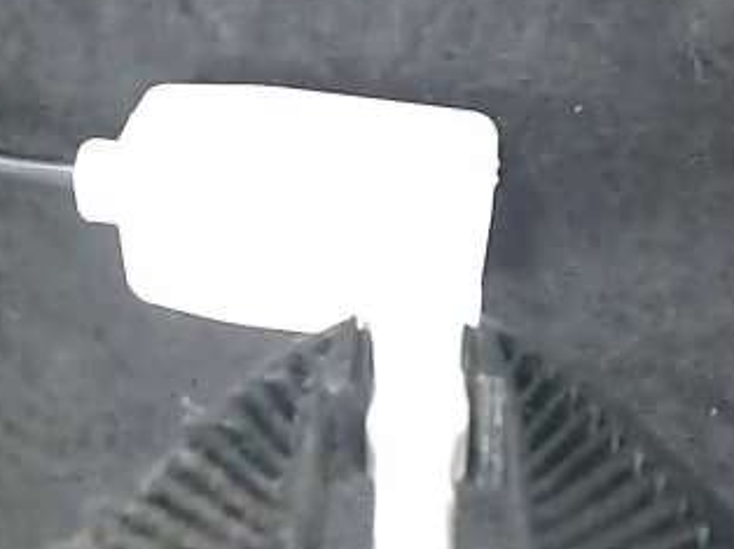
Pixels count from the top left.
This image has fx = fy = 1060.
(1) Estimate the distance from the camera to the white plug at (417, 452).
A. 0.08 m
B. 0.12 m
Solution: B. 0.12 m
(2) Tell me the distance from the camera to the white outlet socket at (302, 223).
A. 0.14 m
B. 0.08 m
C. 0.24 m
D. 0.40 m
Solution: A. 0.14 m
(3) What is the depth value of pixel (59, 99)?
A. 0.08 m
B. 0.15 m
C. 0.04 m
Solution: B. 0.15 m
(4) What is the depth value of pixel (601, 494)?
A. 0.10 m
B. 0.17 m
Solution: A. 0.10 m
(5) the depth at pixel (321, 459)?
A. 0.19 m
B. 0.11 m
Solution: B. 0.11 m
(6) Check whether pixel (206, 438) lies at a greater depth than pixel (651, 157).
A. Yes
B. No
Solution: B. No
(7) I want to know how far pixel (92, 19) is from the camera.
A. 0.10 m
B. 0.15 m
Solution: B. 0.15 m
